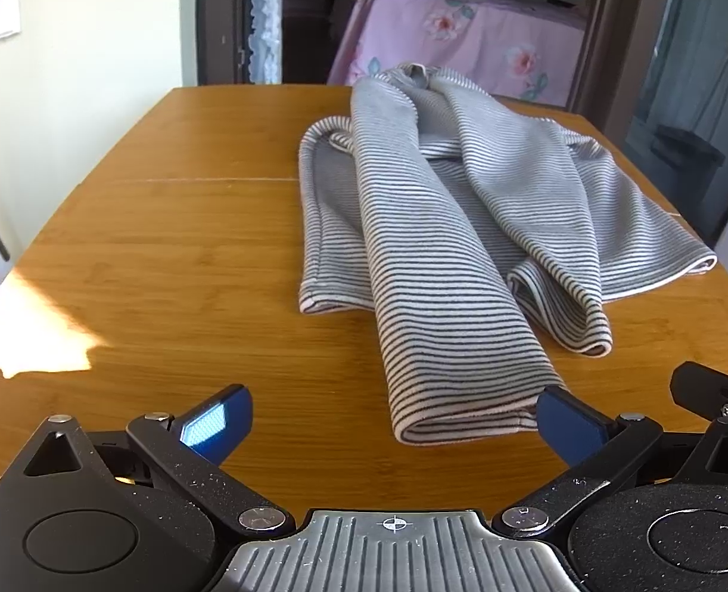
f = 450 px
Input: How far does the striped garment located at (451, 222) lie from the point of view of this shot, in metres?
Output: 0.252 m
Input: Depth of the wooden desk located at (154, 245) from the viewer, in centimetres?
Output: 27.6 cm
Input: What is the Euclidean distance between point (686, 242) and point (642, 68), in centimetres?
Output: 64.6 cm
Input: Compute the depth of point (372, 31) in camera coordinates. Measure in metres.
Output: 1.150 m
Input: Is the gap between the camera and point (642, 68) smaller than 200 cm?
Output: Yes
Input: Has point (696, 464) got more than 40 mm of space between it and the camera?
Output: Yes
